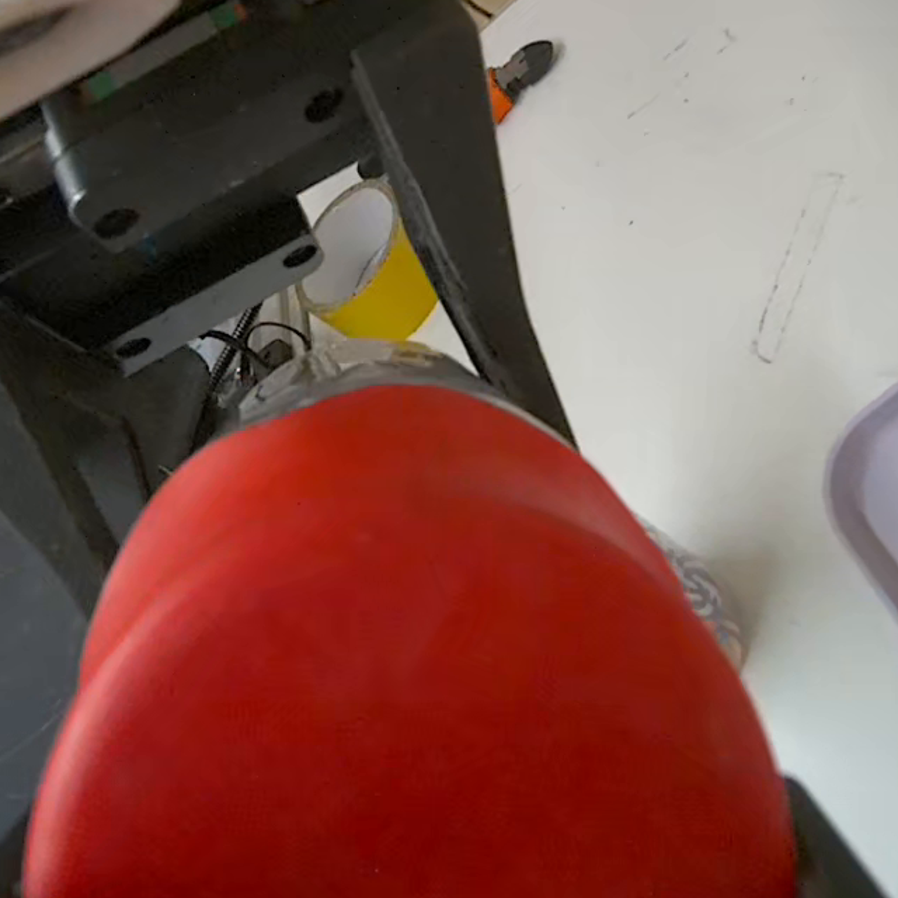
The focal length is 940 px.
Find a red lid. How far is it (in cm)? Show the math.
Location: (427, 852)
Edges: (45, 779), (778, 779)
Size in the image = 778 - 45 = 733 px
Real size ≈ 6.4 cm
Distance = focal length × real size / size in the image = 940 × 6.4 / 733 = 8.2 cm
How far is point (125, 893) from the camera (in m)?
0.082
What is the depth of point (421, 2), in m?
0.141
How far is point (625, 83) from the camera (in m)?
0.538
